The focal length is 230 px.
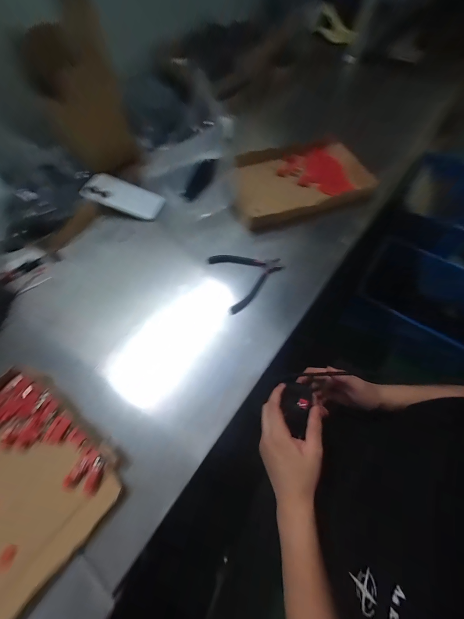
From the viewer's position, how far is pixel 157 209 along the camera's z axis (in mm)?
539

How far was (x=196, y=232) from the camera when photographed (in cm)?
52.0

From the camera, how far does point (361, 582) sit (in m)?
0.226

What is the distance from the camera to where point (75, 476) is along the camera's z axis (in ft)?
1.025

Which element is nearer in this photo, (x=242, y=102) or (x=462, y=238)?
(x=242, y=102)

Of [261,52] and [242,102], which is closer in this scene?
[261,52]

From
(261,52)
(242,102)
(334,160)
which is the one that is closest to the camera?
(334,160)

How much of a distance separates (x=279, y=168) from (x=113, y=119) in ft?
1.338

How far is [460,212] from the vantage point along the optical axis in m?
1.377

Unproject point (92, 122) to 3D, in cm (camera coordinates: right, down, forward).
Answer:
(-31.8, -42.6, 52.9)

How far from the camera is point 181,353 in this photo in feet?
1.997

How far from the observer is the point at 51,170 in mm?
493

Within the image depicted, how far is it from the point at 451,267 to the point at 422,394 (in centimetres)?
111.1

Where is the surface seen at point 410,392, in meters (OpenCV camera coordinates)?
(0.305, 0.141, 0.396)

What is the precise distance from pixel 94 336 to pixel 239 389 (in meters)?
0.375

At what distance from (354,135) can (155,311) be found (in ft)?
3.850

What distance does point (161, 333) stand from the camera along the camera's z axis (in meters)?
0.599

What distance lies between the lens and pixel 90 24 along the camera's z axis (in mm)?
396

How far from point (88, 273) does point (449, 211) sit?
1919 millimetres

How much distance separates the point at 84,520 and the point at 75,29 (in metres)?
0.828

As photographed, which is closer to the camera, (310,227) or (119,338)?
(310,227)

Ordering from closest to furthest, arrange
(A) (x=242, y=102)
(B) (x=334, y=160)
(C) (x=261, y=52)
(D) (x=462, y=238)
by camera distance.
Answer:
(B) (x=334, y=160)
(C) (x=261, y=52)
(A) (x=242, y=102)
(D) (x=462, y=238)

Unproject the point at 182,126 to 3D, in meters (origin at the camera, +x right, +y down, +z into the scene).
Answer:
(-0.136, -0.505, 0.639)
